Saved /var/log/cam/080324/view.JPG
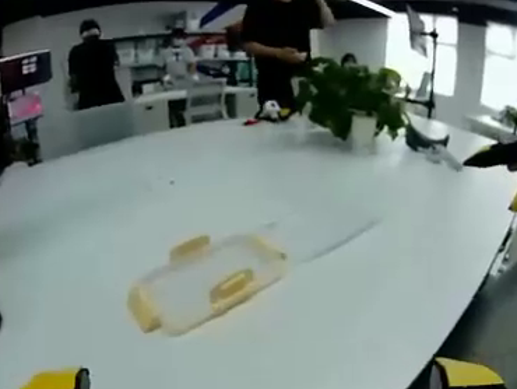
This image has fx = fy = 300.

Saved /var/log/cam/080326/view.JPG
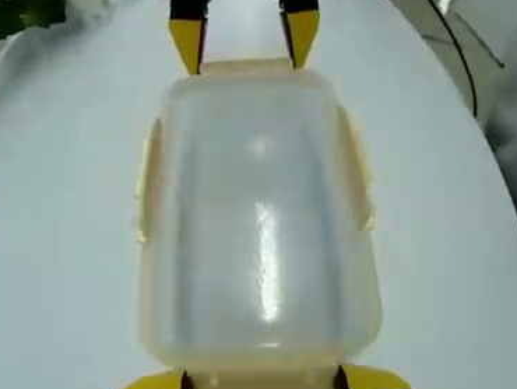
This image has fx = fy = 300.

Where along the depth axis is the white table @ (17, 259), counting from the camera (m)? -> 0.202 m.
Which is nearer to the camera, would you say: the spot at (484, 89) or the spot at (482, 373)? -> The spot at (482, 373).
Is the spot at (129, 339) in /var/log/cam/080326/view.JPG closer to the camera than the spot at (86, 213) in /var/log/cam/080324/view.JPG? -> Yes.
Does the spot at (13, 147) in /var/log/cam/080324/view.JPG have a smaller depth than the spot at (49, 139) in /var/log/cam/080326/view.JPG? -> No.
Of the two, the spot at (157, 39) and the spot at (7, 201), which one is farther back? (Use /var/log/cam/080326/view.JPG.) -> The spot at (157, 39).
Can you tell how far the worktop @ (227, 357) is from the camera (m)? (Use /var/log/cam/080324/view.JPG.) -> 0.248 m.
